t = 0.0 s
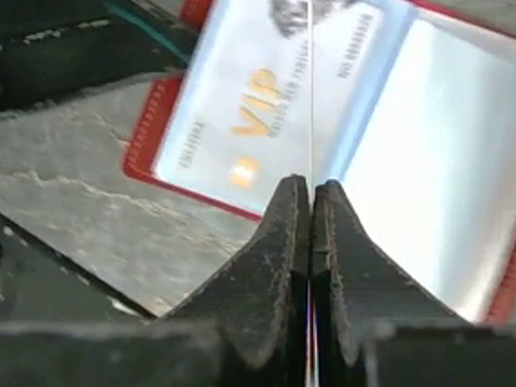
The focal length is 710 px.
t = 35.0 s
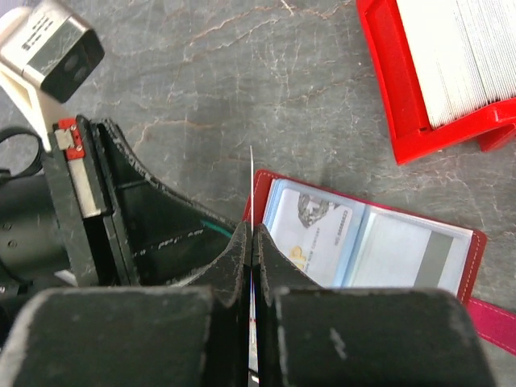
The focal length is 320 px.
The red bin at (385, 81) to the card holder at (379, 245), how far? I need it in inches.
4.4
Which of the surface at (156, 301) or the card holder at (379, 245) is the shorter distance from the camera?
surface at (156, 301)
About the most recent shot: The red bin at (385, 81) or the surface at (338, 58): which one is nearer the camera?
red bin at (385, 81)
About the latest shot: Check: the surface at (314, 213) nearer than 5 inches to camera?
no
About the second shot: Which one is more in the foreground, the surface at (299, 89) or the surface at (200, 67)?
surface at (299, 89)
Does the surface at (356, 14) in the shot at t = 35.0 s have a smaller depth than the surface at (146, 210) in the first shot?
yes
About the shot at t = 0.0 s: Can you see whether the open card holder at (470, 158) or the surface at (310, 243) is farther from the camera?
open card holder at (470, 158)
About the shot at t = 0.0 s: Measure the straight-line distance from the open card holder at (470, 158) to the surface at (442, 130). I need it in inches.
0.5
